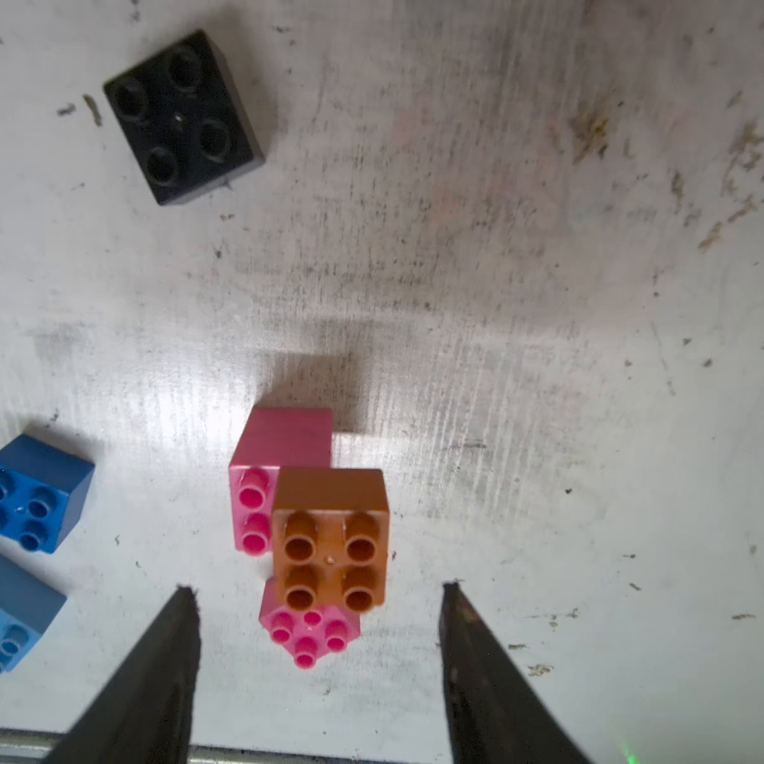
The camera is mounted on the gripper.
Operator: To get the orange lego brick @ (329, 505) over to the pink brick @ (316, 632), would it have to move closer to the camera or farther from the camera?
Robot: farther
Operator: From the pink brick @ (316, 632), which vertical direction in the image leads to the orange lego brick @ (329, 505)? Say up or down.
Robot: up
